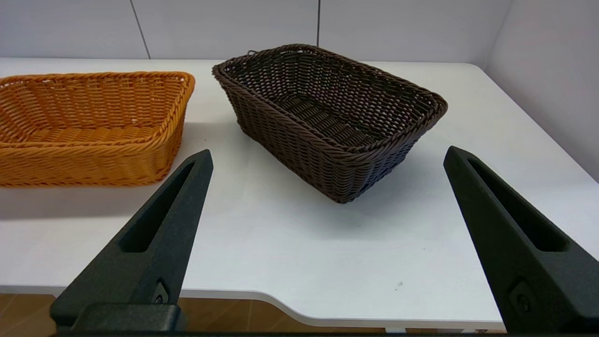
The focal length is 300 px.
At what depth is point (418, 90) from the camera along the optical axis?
36.8 cm

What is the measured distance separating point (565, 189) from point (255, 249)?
371 millimetres

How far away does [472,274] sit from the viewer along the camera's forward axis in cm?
27.0

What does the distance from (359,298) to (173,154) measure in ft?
0.95

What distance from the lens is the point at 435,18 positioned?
0.63 m

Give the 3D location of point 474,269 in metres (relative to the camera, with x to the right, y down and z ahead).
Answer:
(0.160, 0.090, 0.274)

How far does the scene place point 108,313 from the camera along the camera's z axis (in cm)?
6.0

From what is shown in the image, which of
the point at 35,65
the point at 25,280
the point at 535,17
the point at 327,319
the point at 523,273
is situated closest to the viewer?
the point at 523,273

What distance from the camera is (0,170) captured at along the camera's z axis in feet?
1.08

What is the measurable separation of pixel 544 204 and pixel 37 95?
67.4cm

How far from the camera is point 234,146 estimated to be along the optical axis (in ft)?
1.42

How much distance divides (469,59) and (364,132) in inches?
16.65

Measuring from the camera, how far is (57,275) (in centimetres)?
27.2

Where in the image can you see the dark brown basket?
[327, 117]

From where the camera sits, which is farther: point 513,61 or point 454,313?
point 513,61

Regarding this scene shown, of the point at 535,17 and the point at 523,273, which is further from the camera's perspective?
the point at 535,17

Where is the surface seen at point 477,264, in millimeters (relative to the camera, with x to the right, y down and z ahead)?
(164, 87, 278)

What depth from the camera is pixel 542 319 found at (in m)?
0.07

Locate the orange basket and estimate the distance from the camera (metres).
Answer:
[88,126], 0.460 metres
